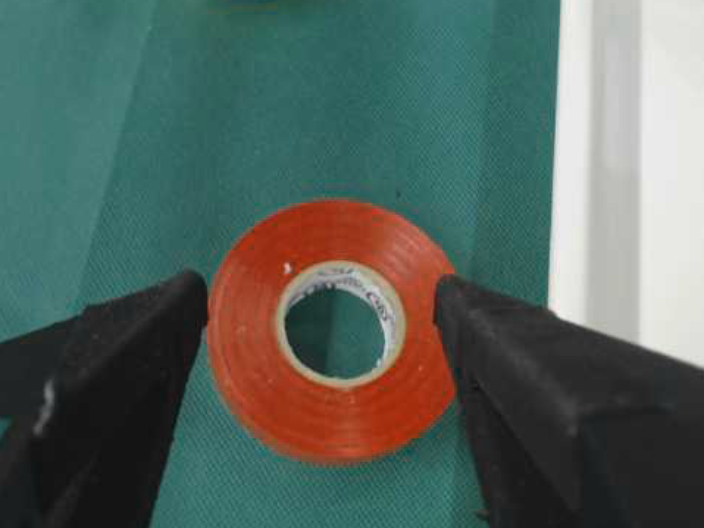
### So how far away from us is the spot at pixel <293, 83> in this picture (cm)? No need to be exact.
31

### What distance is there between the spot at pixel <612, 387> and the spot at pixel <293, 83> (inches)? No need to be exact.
9

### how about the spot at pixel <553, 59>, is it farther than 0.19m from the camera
yes

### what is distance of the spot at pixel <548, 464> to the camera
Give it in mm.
101

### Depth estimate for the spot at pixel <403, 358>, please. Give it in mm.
266

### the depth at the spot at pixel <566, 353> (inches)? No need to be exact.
4

